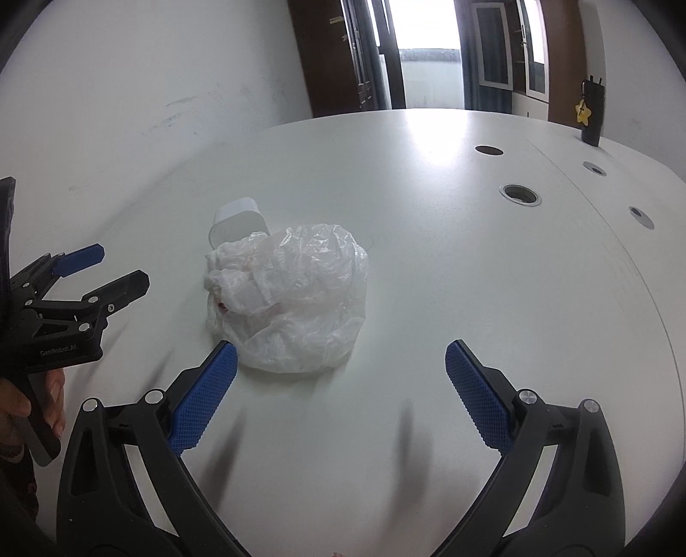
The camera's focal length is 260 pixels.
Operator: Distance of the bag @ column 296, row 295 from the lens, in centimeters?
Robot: 16.3 centimeters
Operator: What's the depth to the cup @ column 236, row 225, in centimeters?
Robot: 24.2 centimeters
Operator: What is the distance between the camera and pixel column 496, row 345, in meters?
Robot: 0.160 meters
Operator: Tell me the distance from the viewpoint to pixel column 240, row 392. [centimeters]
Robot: 17.0 centimeters
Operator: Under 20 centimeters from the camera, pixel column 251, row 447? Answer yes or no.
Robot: yes
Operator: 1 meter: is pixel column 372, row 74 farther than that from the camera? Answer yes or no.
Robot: yes
